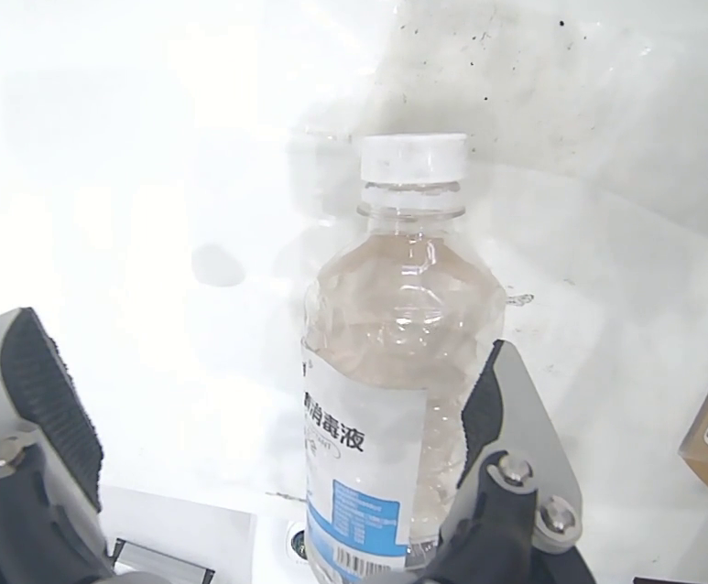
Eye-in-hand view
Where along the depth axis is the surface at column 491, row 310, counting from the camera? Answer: 13.6 cm.
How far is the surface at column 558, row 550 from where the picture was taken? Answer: 8.3 cm.
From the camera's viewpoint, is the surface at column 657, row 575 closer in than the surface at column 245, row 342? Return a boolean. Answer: False
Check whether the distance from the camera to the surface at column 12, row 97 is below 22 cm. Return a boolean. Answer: True
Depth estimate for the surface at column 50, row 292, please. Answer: 17.5 cm.
